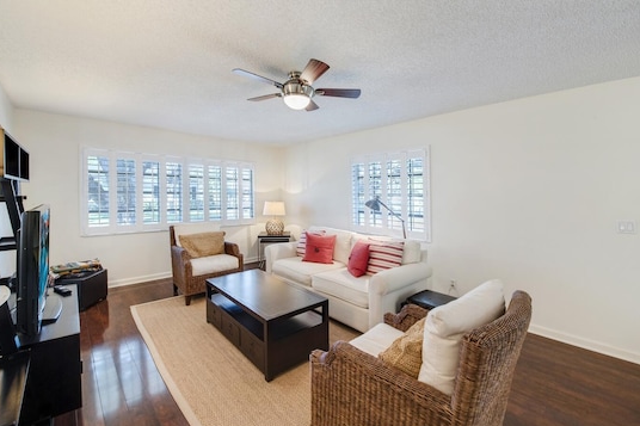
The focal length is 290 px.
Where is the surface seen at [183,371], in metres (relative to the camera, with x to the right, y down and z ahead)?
(-1.05, 1.21, 2.28)

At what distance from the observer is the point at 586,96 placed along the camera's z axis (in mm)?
2619

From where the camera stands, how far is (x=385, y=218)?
4258 millimetres

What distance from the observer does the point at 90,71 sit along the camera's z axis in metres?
2.30

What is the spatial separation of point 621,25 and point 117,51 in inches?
129

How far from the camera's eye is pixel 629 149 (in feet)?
8.10

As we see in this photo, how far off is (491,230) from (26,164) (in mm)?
4574

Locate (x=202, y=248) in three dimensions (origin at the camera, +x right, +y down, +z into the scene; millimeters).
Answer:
(-1687, 499, 4142)

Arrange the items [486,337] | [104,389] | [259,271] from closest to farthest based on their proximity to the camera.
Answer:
[486,337] → [104,389] → [259,271]

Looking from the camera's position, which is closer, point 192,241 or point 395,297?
point 395,297

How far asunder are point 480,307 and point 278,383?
1.57 metres

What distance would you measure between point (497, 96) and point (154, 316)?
433 cm

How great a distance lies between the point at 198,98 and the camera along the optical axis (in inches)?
116

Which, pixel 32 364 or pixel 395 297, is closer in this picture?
pixel 32 364

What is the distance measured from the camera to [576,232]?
276 cm

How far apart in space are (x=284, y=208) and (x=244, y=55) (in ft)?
13.0

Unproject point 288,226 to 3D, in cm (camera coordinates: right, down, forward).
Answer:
(-65, 25, 594)

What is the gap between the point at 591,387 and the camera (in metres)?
2.20

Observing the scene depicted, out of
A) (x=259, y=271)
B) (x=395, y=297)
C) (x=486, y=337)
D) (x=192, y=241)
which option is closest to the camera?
(x=486, y=337)

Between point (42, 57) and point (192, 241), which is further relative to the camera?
point (192, 241)

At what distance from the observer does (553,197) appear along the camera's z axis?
9.38ft

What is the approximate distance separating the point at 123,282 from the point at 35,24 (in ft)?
11.6

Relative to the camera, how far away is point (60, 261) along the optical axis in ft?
12.4
